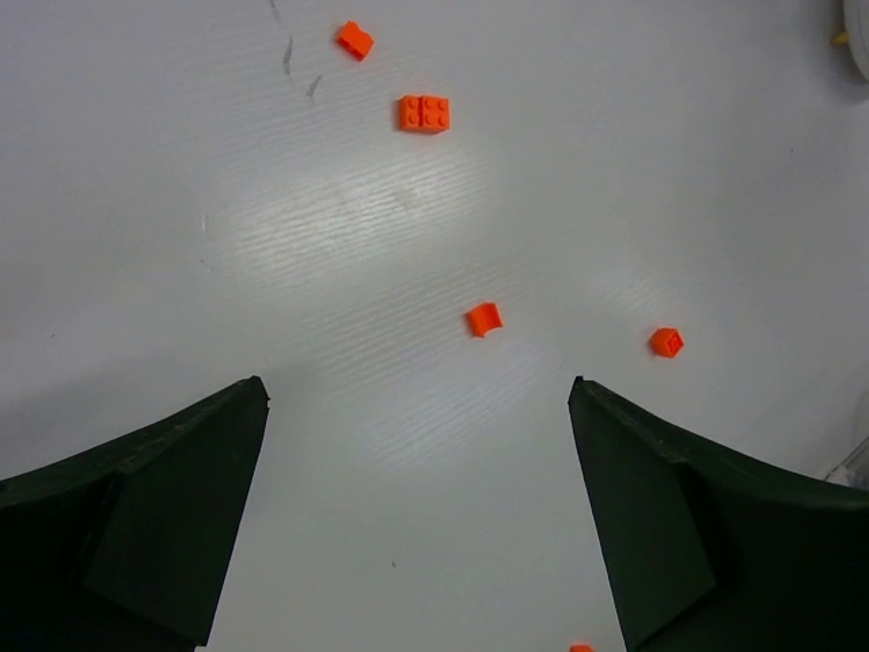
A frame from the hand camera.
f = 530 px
the orange lego located at 357,41 lateral displacement from the gripper axis = left: 32 mm
jaw tips to the orange lego located at 357,41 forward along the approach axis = 196 mm
